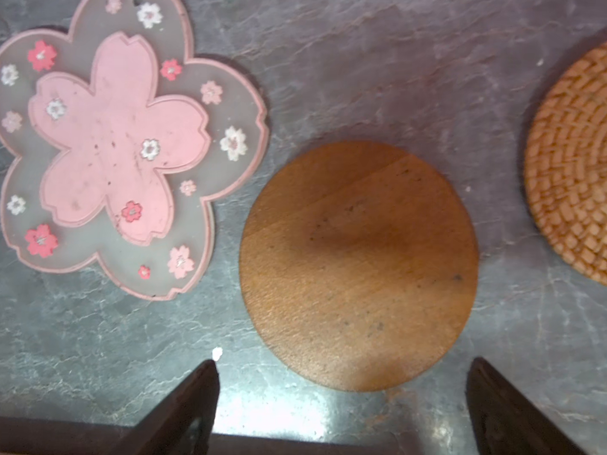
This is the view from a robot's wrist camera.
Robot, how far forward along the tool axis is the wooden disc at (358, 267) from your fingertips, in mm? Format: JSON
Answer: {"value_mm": 46}
